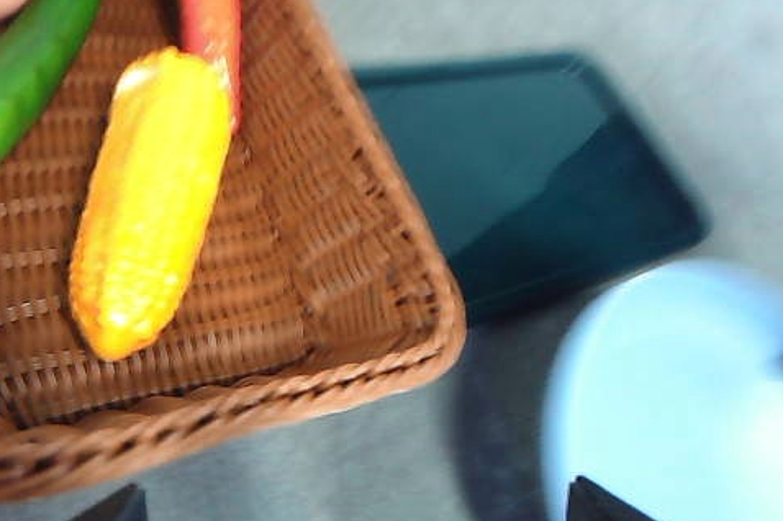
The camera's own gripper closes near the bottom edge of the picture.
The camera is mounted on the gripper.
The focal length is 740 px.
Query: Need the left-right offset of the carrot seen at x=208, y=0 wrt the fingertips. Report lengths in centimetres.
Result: left by 6.9 centimetres
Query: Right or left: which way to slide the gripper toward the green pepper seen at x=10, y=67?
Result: left
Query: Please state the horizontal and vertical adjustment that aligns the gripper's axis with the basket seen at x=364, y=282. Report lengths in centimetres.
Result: right by 0.1 centimetres and down by 2.2 centimetres
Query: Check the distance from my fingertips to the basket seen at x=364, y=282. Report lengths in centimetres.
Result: 19.3 centimetres
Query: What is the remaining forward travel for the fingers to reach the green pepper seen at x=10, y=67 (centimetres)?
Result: 19.8 centimetres
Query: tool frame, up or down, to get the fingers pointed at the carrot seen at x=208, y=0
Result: up
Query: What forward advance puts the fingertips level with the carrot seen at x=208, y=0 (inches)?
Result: 10.3 inches
